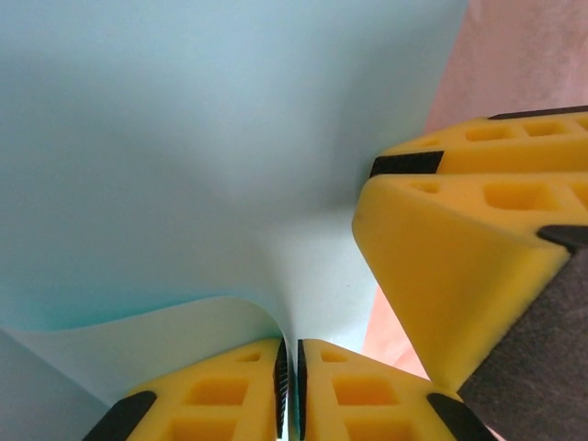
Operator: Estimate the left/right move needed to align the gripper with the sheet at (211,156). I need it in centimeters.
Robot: Left by 1.5 centimeters.
